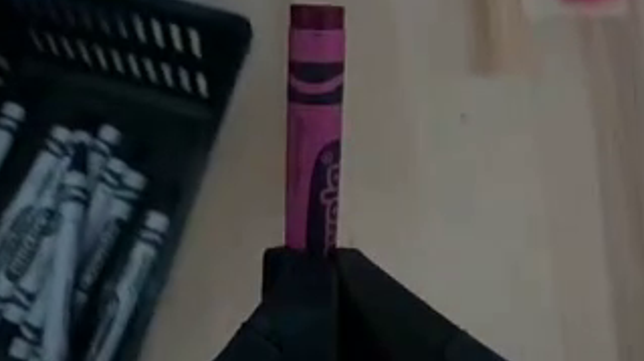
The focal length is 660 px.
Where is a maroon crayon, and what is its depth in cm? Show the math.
Position in the image: (315, 130)
Edges: (311, 250), (317, 4)
Apparent span = sqrt((317 - 311)^2 + (250 - 4)^2) = 246 px
True span: about 3.8 cm
Depth = focal length * true span / apparent span = 660 * 3.8 / 246 = 10.2 cm
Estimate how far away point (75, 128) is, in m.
0.251
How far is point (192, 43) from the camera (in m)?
0.222
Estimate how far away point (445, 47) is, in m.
0.262
